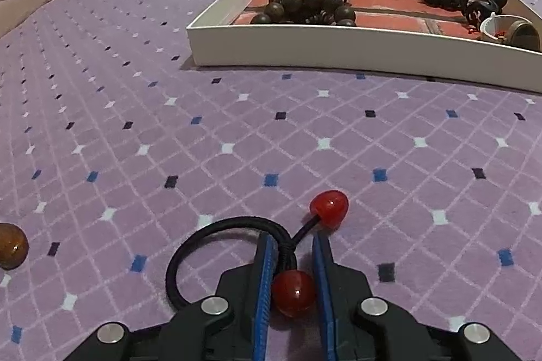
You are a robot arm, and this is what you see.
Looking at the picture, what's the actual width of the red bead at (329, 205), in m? 0.014 m
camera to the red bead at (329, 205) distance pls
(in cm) 13.7 cm
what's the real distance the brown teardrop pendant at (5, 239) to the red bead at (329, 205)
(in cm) 16.9 cm
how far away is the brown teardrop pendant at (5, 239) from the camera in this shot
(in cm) 12.8 cm
